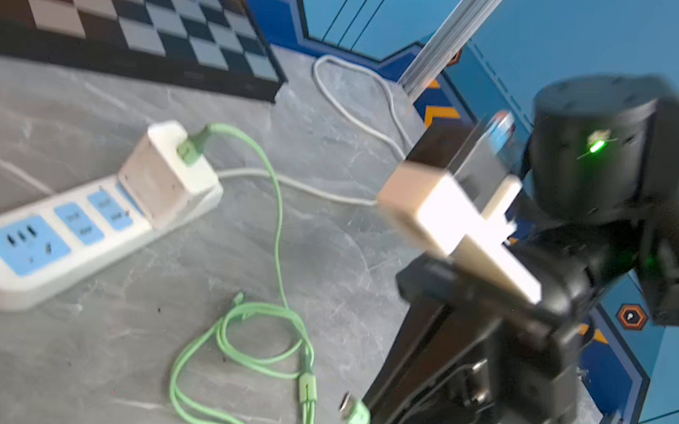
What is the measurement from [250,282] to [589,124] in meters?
0.302

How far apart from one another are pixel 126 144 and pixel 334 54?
48.6 cm

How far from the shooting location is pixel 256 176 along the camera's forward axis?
48.2 centimetres

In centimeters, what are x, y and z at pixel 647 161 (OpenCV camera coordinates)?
(15.4, -2.3, 19.9)

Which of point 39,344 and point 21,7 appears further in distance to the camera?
point 21,7

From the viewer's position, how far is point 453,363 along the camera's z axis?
0.186 m

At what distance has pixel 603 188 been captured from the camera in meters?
0.204

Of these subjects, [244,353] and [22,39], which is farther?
[22,39]

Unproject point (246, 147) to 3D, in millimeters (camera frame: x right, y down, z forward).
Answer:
(-107, -68, 501)

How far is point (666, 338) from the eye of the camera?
643mm

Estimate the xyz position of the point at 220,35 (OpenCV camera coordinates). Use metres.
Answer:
(-0.141, -0.196, 0.529)

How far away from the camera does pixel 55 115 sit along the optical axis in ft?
1.247

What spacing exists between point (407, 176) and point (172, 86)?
0.395m

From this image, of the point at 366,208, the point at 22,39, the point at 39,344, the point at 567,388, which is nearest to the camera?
the point at 567,388

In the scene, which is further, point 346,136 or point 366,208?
point 346,136

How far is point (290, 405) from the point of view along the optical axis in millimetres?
347

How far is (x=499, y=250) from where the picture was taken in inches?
7.03

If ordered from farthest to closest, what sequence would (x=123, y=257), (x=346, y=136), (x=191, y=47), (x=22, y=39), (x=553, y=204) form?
(x=346, y=136), (x=191, y=47), (x=22, y=39), (x=123, y=257), (x=553, y=204)

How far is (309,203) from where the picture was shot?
51.0 centimetres

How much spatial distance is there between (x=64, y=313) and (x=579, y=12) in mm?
837

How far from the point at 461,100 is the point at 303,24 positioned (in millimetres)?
365

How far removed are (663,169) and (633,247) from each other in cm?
5.3

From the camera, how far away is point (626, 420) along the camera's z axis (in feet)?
2.227
